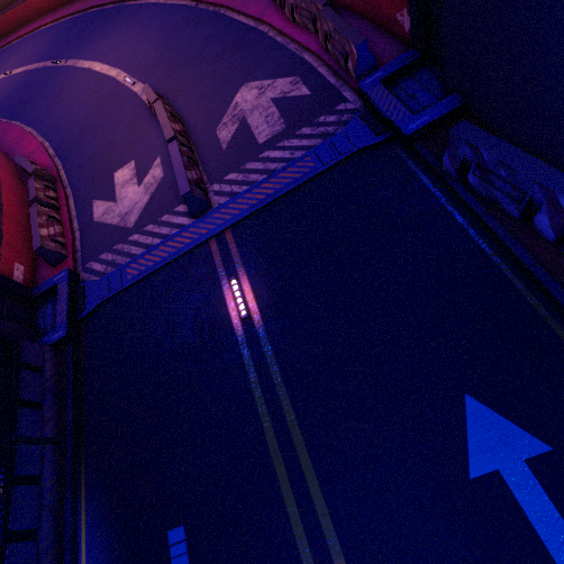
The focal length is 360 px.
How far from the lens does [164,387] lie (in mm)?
7847

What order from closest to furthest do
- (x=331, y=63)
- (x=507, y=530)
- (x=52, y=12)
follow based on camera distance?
(x=507, y=530), (x=331, y=63), (x=52, y=12)

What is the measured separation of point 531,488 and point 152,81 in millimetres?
17713

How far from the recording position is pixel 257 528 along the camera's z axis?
5.81 m

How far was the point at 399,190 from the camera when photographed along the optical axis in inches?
314

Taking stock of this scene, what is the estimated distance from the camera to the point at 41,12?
28337mm

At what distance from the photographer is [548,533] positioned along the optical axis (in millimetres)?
4599

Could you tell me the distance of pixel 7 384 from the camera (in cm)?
845

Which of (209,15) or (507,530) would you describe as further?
(209,15)

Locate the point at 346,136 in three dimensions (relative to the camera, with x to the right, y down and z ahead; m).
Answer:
(1.57, -3.58, 9.23)

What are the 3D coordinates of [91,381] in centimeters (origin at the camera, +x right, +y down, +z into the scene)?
(-486, 254, 877)

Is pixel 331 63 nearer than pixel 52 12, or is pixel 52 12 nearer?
pixel 331 63

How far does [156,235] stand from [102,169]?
17.5 ft

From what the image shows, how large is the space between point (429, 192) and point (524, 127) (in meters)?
1.77

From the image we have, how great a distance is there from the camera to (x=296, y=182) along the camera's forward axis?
9.17 m

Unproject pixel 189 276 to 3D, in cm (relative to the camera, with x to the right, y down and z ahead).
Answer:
(-241, -11, 916)

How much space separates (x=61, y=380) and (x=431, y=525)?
8.83m

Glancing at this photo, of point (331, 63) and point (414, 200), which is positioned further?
point (331, 63)

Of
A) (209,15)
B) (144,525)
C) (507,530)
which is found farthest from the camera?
(209,15)

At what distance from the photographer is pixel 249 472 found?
6.28m

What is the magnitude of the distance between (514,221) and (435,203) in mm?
1449

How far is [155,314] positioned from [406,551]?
7.07m

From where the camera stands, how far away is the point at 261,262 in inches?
334
